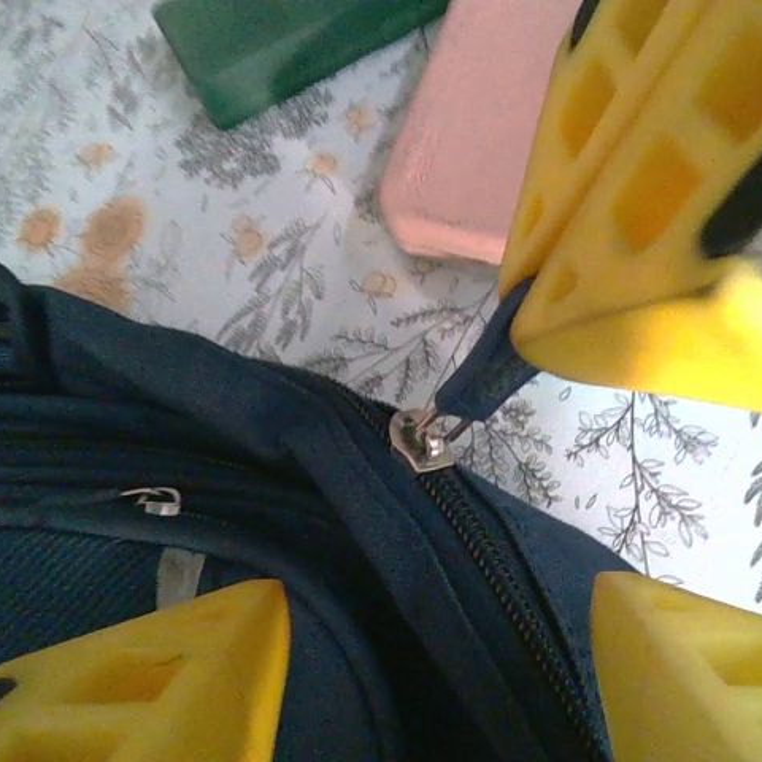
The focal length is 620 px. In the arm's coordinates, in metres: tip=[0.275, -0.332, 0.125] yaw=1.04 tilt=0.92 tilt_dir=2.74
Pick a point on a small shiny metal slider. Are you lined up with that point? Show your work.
Small shiny metal slider: pixel (426, 437)
Spot straight below the gripper: (446, 612)
Error right in the picture ≈ -0.003 m
Error up in the picture ≈ 0.029 m
Picture right, in the arm's axes = (cos(yaw), sin(yaw)) = (cos(1.04), sin(1.04)) = (0.506, 0.862)
Picture up, in the arm's axes = (-sin(yaw), cos(yaw)) = (-0.862, 0.506)
Move = error right × picture right + error up × picture up = -0.003 × (0.506, 0.862) + 0.029 × (-0.862, 0.506) = (-0.027, 0.012) m
New position = tip + move = (0.275, -0.332) + (-0.027, 0.012) = (0.248, -0.320) m
Distance to move = √((-0.027)² + 0.012²) = 0.030 m
Lined up (within 0.02 m)? 0.030 ≥ 0.02, so no
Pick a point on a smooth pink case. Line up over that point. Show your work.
Smooth pink case: pixel (470, 143)
Spot straight below the gripper: (446, 612)
Error right in the picture ≈ 0.003 m
Error up in the picture ≈ 0.162 m
Picture right, in the arm's axes = (cos(yaw), sin(yaw)) = (cos(1.04), sin(1.04)) = (0.506, 0.862)
Picture up, in the arm's axes = (-sin(yaw), cos(yaw)) = (-0.862, 0.506)
Move = error right × picture right + error up × picture up = 0.003 × (0.506, 0.862) + 0.162 × (-0.862, 0.506) = (-0.138, 0.085) m
New position = tip + move = (0.275, -0.332) + (-0.138, 0.085) = (0.137, -0.247) m
Distance to move = √((-0.138)² + 0.085²) = 0.162 m
Lined up already (within 0.02 m)? 0.162 ≥ 0.02, so no
